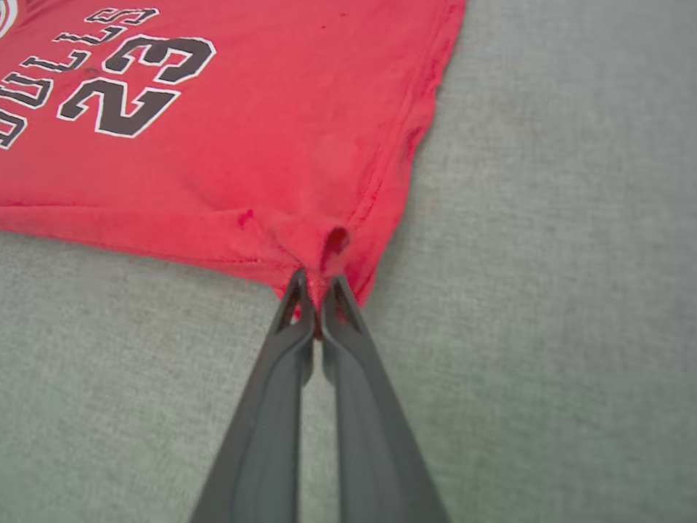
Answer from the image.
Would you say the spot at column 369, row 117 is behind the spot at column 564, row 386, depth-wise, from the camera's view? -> yes
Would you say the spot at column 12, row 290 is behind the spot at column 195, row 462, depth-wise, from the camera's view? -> yes
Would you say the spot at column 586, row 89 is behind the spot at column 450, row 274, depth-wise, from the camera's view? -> yes
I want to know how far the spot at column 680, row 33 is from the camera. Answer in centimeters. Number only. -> 21.0
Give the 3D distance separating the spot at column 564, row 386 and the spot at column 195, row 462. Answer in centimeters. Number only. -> 13.5
